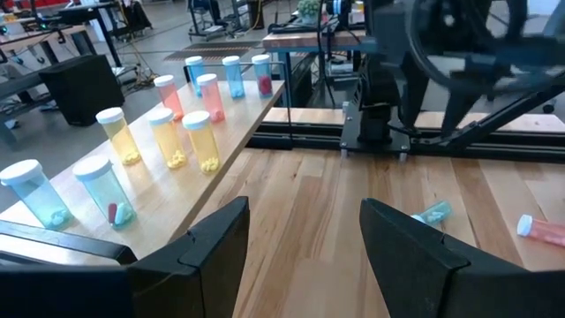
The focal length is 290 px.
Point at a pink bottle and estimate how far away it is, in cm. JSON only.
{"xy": [207, 80], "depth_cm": 37.0}
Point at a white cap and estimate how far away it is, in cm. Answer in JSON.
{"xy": [91, 168], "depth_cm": 21.4}
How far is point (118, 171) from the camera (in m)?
0.316
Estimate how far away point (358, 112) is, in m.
0.624
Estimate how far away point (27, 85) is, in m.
2.818
